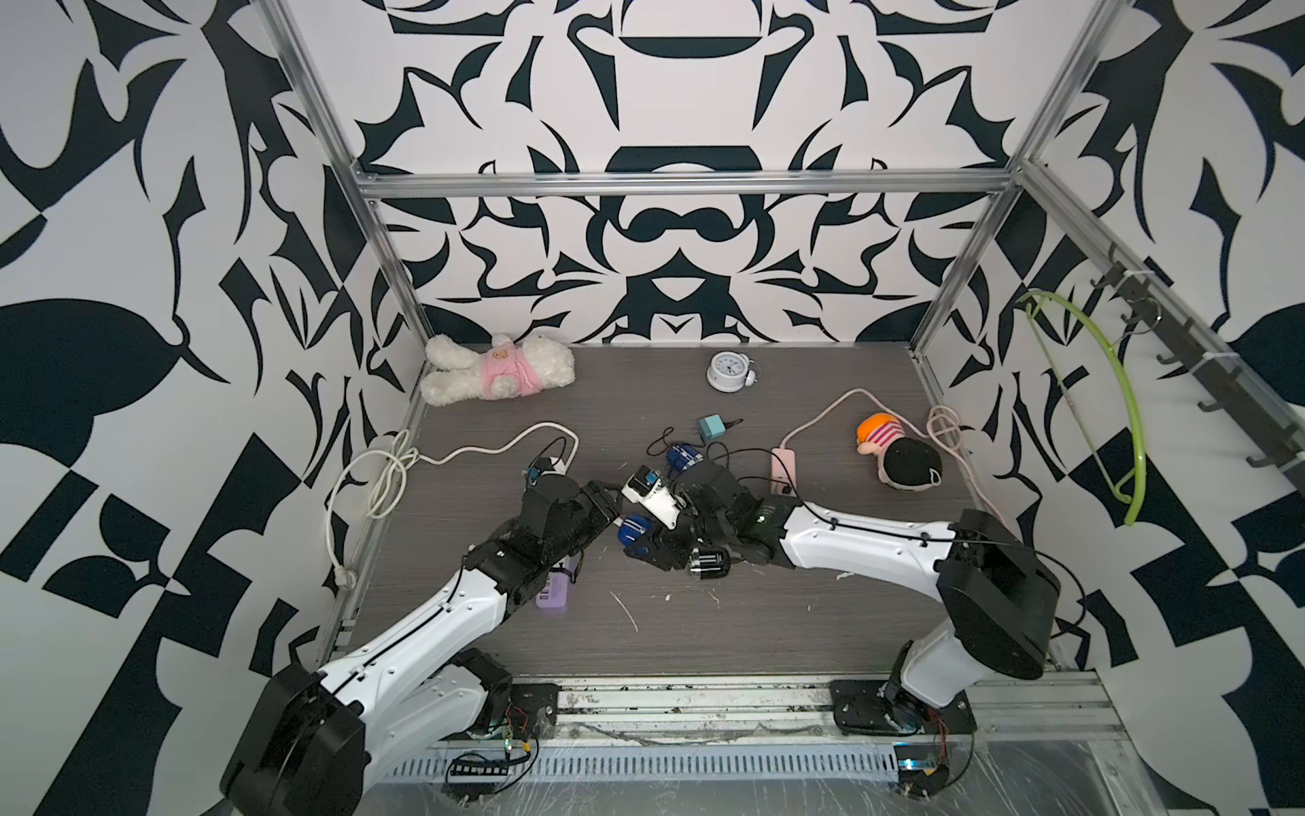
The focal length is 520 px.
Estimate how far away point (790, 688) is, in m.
0.786
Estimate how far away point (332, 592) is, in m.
0.900
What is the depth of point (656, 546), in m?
0.726
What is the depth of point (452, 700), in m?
0.589
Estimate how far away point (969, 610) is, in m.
0.437
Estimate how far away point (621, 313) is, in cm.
119.4
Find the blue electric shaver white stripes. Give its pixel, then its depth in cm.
(631, 529), 79.2 cm
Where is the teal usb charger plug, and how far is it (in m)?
(713, 426), 1.051 m
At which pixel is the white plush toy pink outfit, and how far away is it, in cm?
(456, 374), 103.3 cm
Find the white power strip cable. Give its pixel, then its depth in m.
(343, 576), 0.889 m
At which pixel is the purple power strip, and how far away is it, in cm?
(554, 593), 83.7 cm
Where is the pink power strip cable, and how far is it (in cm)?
(943, 423), 113.3 cm
